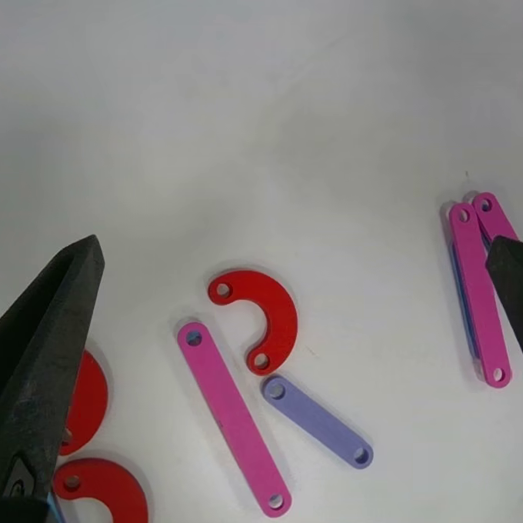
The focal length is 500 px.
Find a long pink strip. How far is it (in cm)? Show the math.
Location: (465, 225)
Opposite edges: (459, 204), (499, 387)
Apparent span = sqrt((499 - 459)**2 + (387 - 204)**2) = 187 px
Real span ~ 13.0 cm
Depth = focal length * real span / apparent span = 500 * 13.0 / 187 = 34.8 cm
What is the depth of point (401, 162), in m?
0.346
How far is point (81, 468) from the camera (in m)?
0.285
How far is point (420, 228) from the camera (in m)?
0.346
